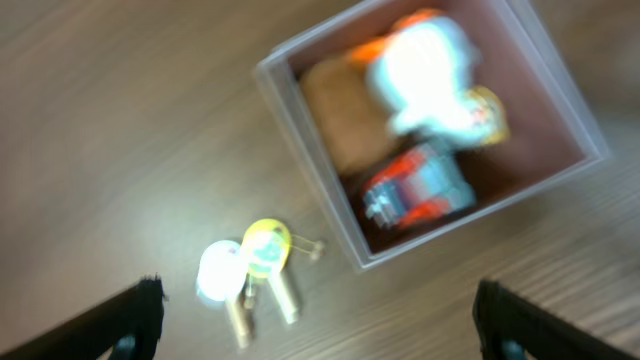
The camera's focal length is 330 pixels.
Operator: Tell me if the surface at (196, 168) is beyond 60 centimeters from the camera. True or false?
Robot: false
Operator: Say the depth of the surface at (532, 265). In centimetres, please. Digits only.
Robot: 31.1
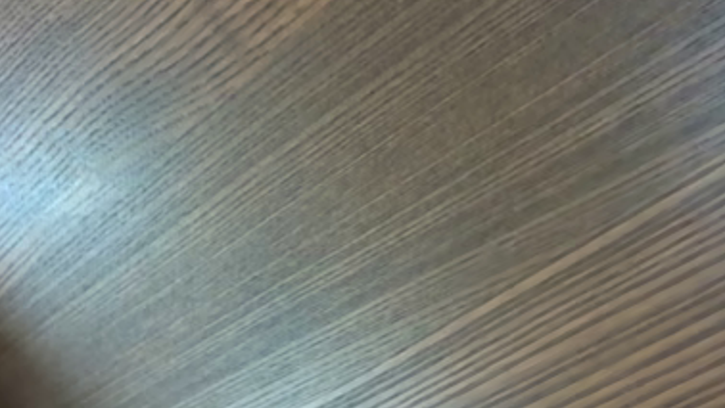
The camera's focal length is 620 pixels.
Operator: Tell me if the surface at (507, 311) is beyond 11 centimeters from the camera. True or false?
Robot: true
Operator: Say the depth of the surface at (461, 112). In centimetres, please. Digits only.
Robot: 21.1
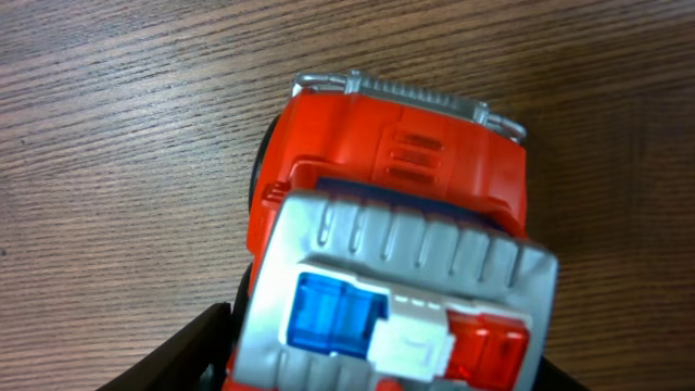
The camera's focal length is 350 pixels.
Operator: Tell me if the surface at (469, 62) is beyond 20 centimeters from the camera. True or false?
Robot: false
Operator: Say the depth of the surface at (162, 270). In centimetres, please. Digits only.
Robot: 11.9
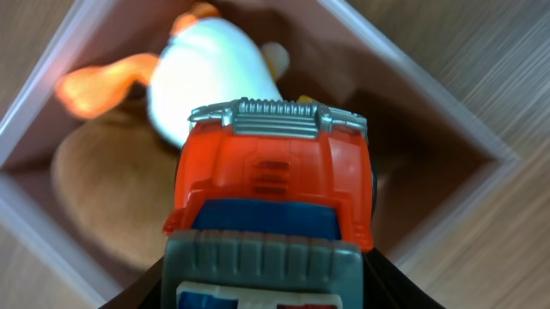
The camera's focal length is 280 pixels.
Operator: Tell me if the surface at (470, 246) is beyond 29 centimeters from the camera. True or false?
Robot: false
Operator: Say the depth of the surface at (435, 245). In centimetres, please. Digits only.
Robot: 21.1
